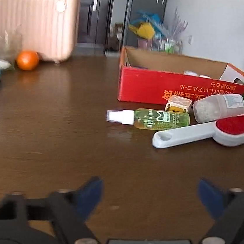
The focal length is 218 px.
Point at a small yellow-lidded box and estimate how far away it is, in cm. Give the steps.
Position in the image: (178, 104)
Opposite edges: (167, 102), (190, 106)
Span in the image = √((190 − 167)² + (106 − 102)²) = 23 px
True span ≈ 4.1 cm
Depth = focal length × true span / span in the image = 218 × 4.1 / 23 = 38.9 cm
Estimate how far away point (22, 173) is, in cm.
21.9
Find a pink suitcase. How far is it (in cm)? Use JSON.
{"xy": [35, 22], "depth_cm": 51.2}
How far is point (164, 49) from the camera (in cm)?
207.8
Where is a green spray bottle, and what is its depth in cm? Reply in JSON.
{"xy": [151, 119], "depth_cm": 32.9}
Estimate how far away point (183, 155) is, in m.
0.301
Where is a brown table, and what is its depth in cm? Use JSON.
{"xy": [50, 142], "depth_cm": 27.8}
